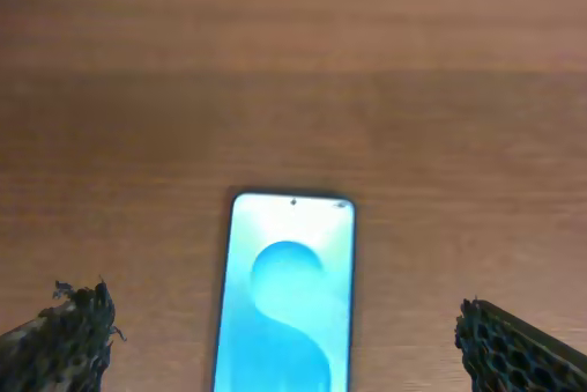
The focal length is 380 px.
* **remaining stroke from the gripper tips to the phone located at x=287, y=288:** 0.104 meters
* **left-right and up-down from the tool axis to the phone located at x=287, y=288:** Left 0.003 meters, then down 0.083 meters
